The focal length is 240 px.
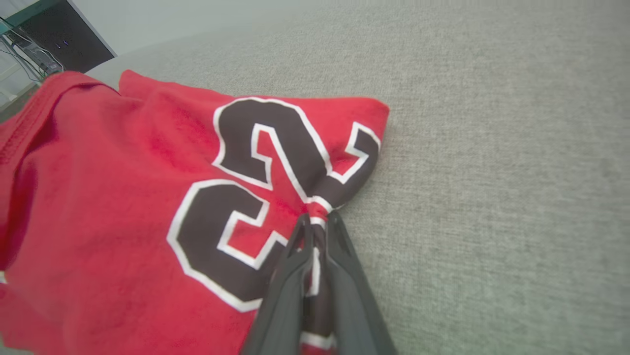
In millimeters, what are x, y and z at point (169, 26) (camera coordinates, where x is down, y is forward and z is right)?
(-529, 736, -447)

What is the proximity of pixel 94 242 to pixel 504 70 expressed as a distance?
0.20m

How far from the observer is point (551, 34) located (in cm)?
13.7

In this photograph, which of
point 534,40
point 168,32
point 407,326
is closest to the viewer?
point 407,326

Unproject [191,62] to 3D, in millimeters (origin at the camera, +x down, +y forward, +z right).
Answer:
(-146, 261, -133)

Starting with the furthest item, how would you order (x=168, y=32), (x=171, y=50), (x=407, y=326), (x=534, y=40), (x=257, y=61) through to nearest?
(x=168, y=32) → (x=171, y=50) → (x=257, y=61) → (x=534, y=40) → (x=407, y=326)

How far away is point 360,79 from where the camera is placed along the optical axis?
6.03 inches

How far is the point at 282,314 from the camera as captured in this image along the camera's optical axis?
5.9cm

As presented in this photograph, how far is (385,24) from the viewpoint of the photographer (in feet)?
0.64

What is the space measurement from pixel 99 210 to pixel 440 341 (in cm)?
12.8

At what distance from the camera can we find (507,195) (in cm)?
8.9

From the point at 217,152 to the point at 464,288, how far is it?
11.1 cm

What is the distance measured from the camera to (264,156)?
10.0 cm

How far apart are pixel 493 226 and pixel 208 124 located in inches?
4.79

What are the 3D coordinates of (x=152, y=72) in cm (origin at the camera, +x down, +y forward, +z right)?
(-14.5, 28.0, -18.9)

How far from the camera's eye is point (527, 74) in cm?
12.0

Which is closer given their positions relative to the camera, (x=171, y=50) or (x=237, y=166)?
(x=237, y=166)

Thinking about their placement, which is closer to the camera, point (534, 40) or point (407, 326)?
point (407, 326)

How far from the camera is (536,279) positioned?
74mm

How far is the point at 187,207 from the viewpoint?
0.09 m

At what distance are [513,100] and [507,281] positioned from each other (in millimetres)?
88

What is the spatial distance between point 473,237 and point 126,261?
0.410 ft
